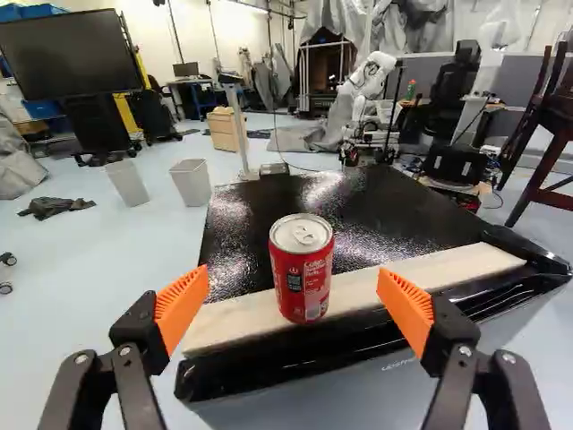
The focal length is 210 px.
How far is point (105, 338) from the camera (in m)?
1.039
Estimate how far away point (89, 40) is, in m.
2.469
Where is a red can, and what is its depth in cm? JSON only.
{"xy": [301, 239], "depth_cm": 17.7}
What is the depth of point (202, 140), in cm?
444.1
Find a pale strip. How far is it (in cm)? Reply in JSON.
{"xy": [252, 315], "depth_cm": 24.4}
